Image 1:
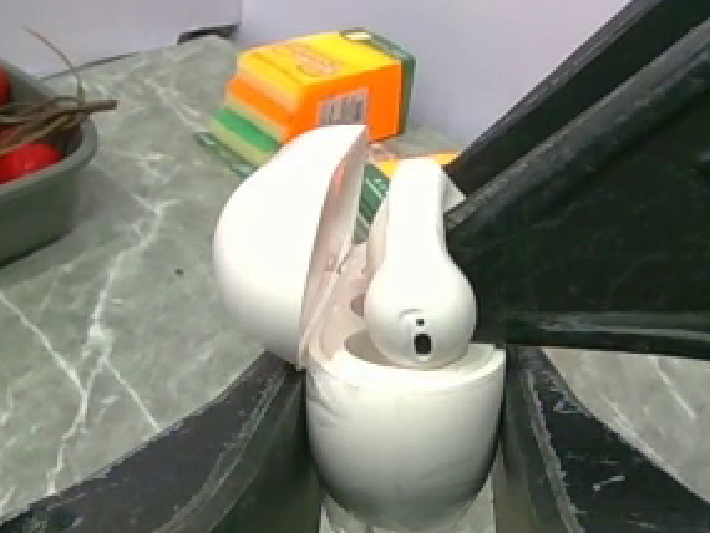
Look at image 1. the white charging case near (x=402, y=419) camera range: 0.109 m
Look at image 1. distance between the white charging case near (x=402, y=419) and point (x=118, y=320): 0.483 m
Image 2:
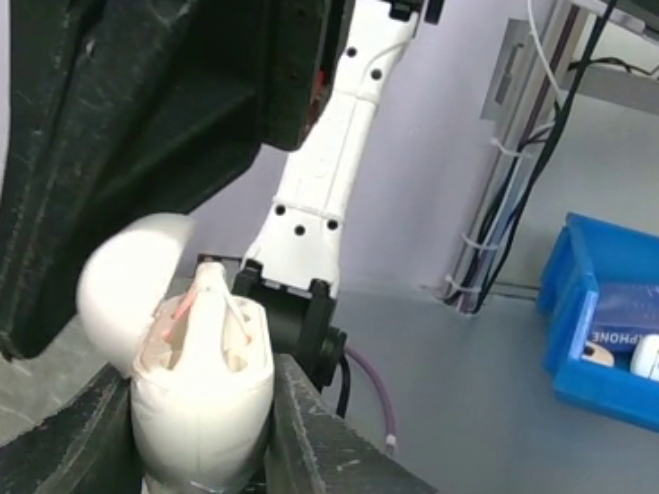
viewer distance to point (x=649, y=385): 0.661 m
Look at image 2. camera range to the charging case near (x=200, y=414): 0.104 m
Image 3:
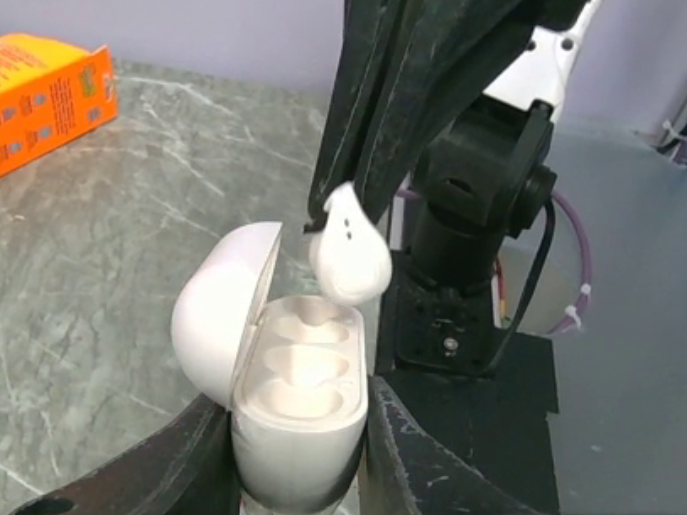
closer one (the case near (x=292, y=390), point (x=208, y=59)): the case near (x=292, y=390)
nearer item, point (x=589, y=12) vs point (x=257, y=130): point (x=589, y=12)
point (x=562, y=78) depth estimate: 0.400 m
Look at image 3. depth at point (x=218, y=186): 0.559 m
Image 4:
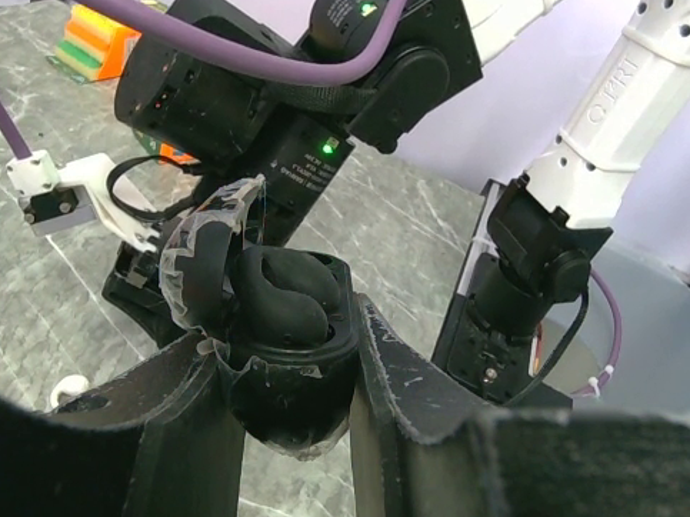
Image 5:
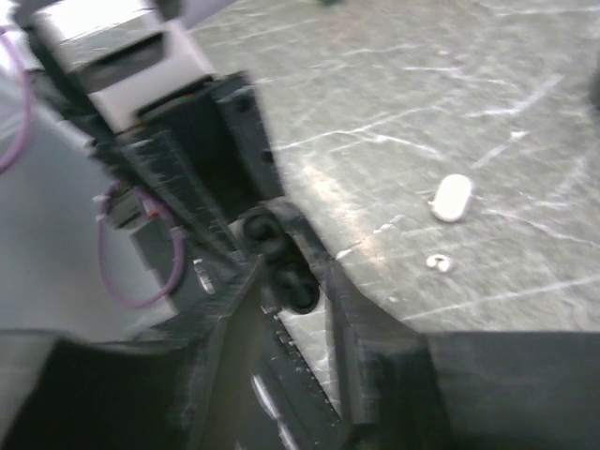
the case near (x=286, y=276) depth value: 0.205 m
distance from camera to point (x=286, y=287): 0.207 m
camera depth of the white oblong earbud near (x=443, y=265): 0.467 m
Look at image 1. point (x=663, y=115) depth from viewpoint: 0.101 m
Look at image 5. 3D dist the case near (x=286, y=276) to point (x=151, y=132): 0.102 m
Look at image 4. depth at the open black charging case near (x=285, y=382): 0.092 m
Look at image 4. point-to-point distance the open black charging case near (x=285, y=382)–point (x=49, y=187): 0.241 m
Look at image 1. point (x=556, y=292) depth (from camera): 0.113 m
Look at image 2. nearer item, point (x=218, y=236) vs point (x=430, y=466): point (x=430, y=466)
